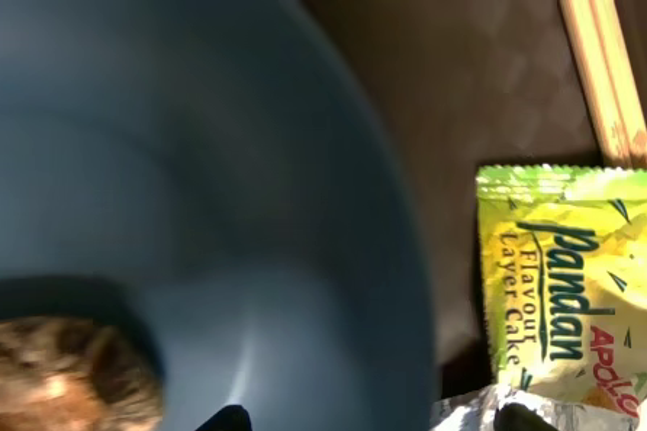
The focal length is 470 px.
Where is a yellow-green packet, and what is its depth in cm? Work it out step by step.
Position in the image: (569, 231)
Edge pixels: (565, 399), (572, 167)
Apparent size = √((572 − 565)² + (399 − 167)²) = 232 px
Physical size ≈ 7.0 cm
Distance from the camera = focal length × physical size / apparent size = 470 × 7.0 / 232 = 14.2 cm
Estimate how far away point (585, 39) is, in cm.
14.2
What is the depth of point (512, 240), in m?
0.143
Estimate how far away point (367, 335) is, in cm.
11.9
